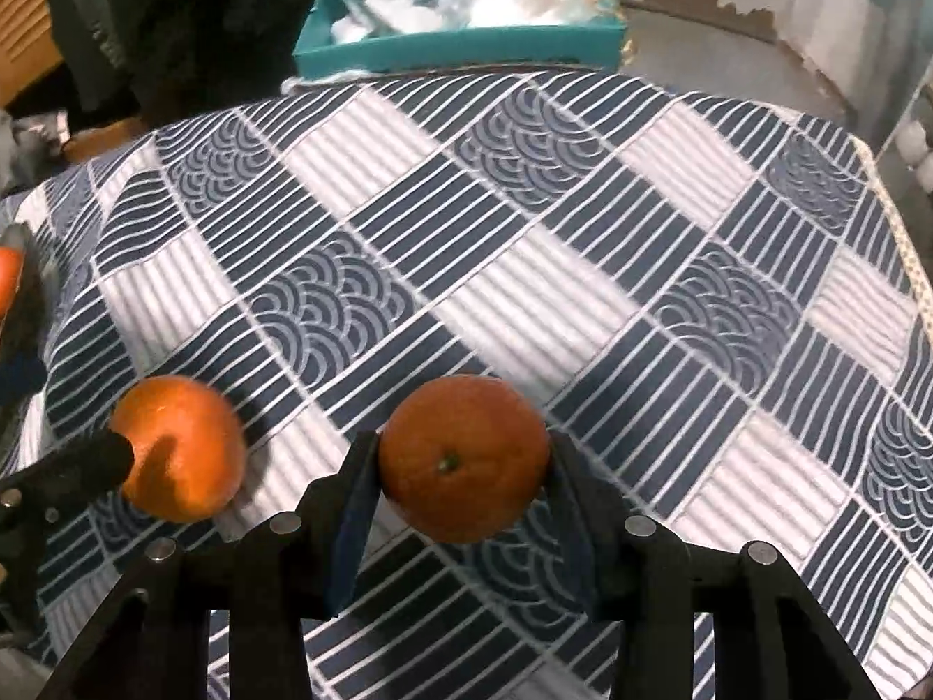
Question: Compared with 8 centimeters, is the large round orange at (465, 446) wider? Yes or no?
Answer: no

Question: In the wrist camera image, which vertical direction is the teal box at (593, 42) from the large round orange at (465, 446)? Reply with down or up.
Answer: up

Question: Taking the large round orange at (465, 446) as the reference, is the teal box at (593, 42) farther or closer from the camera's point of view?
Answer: farther

